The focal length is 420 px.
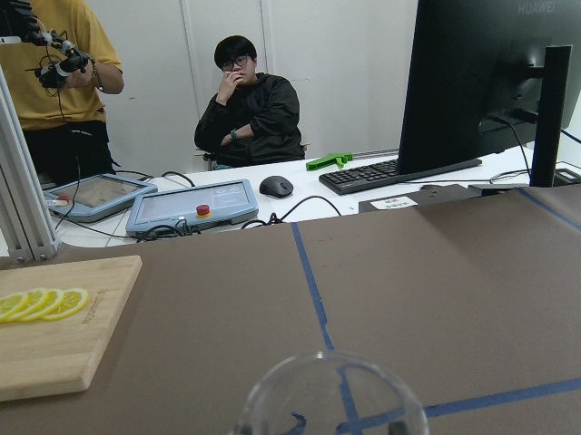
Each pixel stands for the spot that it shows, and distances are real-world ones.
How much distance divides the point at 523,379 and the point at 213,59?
2.32m

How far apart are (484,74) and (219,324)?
623 mm

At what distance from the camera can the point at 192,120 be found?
8.027 feet

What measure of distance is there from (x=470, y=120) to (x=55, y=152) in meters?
1.36

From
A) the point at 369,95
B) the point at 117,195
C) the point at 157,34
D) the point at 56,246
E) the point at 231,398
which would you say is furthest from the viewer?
the point at 369,95

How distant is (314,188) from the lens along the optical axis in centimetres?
112.2

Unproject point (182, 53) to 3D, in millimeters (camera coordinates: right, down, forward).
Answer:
(-602, -898, 2306)

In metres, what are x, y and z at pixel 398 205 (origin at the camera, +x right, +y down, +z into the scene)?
(0.207, -0.021, 0.810)

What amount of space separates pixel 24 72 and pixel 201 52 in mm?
1065

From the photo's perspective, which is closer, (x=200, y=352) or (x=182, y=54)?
(x=200, y=352)

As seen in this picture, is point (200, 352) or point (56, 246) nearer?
point (200, 352)

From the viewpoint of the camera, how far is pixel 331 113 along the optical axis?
2.58 m

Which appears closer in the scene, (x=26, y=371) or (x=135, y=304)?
(x=26, y=371)

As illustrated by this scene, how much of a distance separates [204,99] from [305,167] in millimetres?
1357

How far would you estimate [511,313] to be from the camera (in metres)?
0.45

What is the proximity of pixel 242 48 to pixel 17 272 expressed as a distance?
5.754 ft

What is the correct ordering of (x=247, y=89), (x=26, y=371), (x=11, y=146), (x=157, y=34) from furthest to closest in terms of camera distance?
(x=157, y=34), (x=247, y=89), (x=11, y=146), (x=26, y=371)

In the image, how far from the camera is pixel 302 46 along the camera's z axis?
7.887 ft

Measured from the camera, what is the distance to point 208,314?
48.9 centimetres

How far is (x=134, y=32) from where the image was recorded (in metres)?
2.23

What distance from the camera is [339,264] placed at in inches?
22.34

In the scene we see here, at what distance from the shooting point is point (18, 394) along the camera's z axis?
386mm

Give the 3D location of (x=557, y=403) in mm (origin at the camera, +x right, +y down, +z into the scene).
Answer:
(218, 154, 341)
